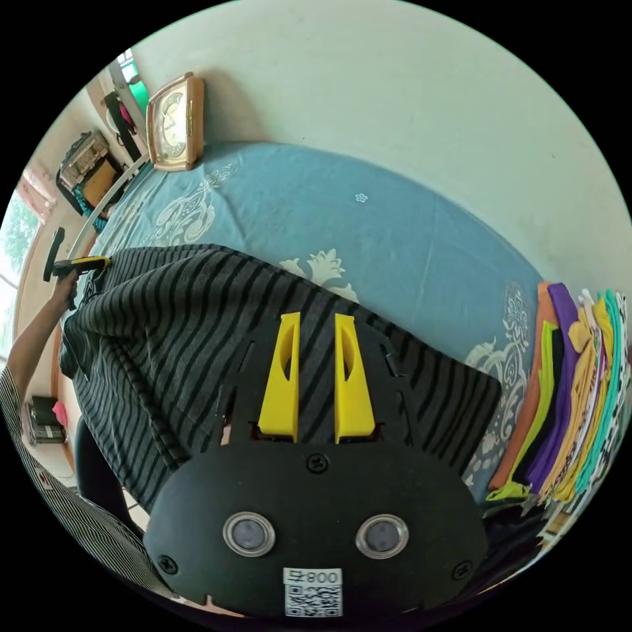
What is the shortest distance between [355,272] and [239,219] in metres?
0.25

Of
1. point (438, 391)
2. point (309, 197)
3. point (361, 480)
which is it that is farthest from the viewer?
point (309, 197)

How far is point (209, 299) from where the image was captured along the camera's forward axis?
0.851 ft

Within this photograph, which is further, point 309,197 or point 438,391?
point 309,197

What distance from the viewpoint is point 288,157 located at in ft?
1.16

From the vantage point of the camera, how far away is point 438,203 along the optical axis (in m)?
0.30

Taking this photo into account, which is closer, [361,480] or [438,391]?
[361,480]

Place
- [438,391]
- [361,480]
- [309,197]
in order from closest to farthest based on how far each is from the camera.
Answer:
[361,480]
[438,391]
[309,197]

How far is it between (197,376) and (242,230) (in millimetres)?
268

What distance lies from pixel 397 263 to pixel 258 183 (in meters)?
0.35

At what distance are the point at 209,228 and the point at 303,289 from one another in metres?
0.26

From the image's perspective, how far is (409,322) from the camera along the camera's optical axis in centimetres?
25.6

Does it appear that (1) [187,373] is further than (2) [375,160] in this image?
No

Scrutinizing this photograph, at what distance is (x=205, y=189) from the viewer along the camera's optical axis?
351 millimetres

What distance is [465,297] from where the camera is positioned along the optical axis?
260 millimetres

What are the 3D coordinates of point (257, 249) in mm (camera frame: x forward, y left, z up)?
(294, 106, 123)

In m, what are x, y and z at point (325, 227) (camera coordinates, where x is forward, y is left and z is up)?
(0.296, -0.011, 0.162)

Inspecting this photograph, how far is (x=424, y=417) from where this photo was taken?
0.21 m

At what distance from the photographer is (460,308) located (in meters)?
0.26

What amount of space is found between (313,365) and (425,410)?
0.17 m

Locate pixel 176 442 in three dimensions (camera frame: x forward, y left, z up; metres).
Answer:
(0.205, 0.231, -0.196)

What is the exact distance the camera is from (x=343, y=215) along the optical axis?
0.30 m

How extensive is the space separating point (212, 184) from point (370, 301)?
48.8 centimetres
